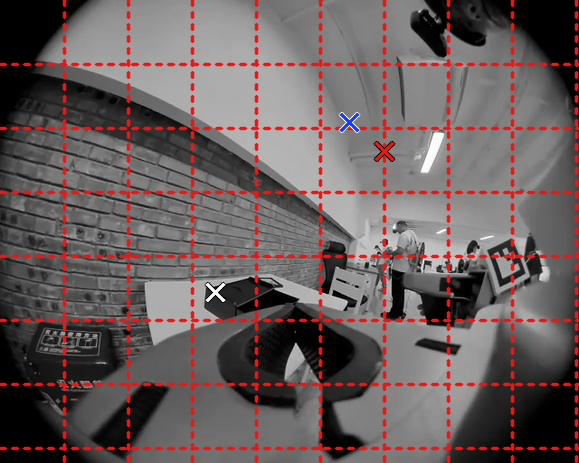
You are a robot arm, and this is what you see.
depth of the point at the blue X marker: 1.79 m.
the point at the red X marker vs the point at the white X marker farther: The point at the red X marker.
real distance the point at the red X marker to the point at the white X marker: 2.86 m.
